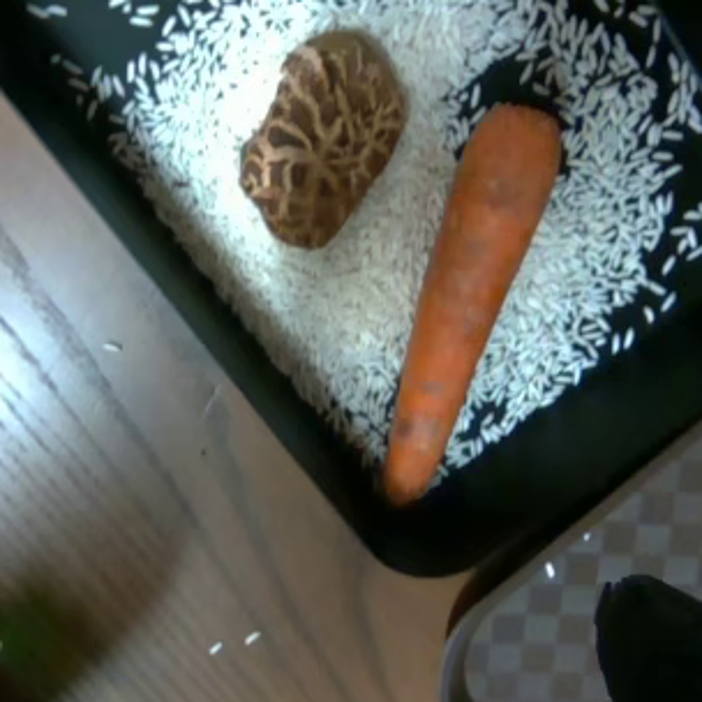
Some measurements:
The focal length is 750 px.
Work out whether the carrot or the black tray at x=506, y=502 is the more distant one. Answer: That would be the black tray.
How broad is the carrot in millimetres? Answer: It measures about 24 mm.
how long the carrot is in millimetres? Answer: Roughly 130 mm at its longest.
